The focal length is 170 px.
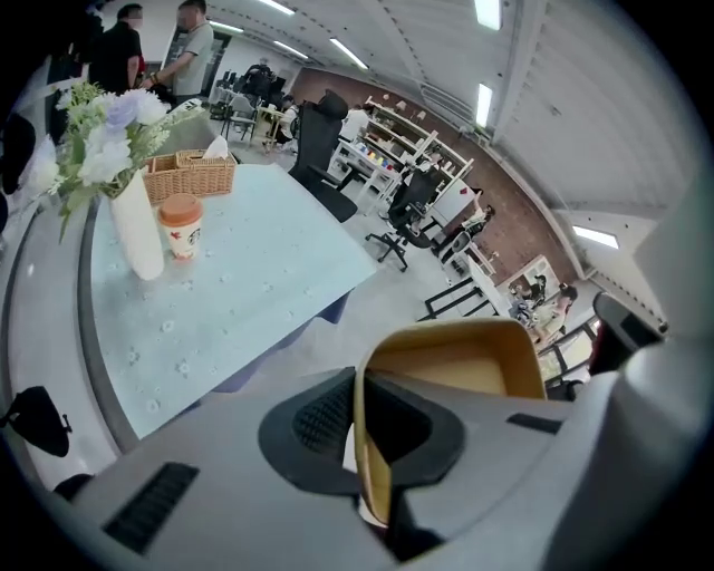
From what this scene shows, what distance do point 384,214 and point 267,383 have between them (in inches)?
124.76

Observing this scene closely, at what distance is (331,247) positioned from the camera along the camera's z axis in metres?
0.536

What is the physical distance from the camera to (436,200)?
3281mm

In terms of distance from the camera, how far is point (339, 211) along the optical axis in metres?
1.212

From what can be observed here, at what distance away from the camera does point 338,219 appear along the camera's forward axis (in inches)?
46.22

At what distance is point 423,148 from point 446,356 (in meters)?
4.377

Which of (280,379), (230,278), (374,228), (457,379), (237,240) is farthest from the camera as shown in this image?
(374,228)

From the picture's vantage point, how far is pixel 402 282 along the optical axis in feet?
6.670

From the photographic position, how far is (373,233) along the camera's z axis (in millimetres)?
2391

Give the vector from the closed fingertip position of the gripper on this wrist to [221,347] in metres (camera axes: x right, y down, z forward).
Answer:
(-0.238, 0.052, 0.127)

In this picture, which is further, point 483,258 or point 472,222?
point 483,258

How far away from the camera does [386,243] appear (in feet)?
7.301

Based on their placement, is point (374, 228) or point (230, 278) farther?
point (374, 228)

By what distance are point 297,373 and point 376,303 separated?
0.931 m

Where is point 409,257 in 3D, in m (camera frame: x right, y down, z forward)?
(0.875, -0.465, 2.611)

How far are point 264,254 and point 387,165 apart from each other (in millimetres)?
2365

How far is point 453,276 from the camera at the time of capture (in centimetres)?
335.2

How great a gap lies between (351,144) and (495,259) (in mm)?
4085

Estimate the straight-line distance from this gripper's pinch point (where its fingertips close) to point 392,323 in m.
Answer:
1.487

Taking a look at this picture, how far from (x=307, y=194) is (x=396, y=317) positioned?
1336 mm

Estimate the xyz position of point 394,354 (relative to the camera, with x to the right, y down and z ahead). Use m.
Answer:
(0.032, 0.057, 0.133)

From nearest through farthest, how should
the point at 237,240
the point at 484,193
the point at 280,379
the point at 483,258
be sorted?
the point at 237,240
the point at 280,379
the point at 484,193
the point at 483,258

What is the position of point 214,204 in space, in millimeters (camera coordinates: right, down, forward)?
(-416, -242, 387)

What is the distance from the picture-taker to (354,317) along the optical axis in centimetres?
133.6

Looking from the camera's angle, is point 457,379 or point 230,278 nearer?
point 457,379

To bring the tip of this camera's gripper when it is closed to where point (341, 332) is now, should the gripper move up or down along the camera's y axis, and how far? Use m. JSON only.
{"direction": "down", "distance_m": 0.286}

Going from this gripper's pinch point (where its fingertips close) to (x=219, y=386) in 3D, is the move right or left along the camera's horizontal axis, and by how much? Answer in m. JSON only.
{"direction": "left", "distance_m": 0.233}
